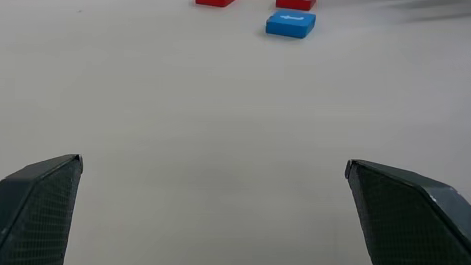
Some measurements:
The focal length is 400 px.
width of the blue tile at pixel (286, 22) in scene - 3.4 cm
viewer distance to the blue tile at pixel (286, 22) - 29.2 cm
